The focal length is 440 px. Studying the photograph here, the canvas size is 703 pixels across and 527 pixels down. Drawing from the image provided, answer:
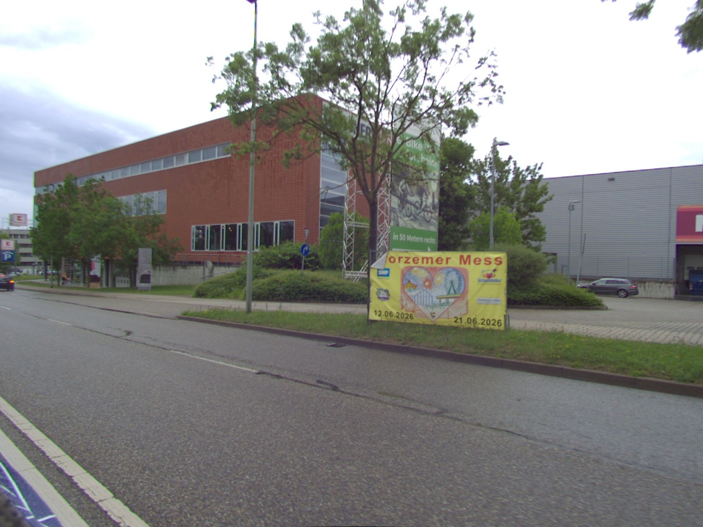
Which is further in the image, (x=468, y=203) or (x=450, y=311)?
(x=468, y=203)

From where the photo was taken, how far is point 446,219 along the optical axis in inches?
1110

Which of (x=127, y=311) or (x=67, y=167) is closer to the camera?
(x=127, y=311)

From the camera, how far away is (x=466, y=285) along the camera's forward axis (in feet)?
33.5

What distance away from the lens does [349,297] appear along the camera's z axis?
64.9 feet

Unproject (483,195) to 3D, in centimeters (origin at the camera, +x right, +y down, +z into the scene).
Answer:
(1058, -532, 3498)

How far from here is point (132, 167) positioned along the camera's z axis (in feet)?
175

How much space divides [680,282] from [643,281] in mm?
11379

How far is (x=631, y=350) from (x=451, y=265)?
414 centimetres

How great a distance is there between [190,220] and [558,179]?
40.7 m

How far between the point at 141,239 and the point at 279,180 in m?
12.2

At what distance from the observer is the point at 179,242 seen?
39212 mm

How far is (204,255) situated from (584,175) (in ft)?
136

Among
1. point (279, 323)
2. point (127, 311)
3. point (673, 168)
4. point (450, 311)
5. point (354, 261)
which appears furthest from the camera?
point (673, 168)

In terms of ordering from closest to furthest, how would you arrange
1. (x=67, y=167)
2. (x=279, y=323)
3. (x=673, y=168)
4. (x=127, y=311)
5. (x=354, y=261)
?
1. (x=279, y=323)
2. (x=127, y=311)
3. (x=354, y=261)
4. (x=673, y=168)
5. (x=67, y=167)

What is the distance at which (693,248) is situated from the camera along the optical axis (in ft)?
151

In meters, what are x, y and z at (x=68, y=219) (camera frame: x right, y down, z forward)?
(-26.06, -3.96, 40.87)

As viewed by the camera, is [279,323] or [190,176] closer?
[279,323]

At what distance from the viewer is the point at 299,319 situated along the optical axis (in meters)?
13.3

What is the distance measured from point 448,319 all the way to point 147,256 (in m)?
28.3

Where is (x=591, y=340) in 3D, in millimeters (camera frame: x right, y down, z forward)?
(4690, 1456, 8497)

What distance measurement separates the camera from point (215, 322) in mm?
13921

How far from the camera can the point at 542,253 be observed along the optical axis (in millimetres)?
18782
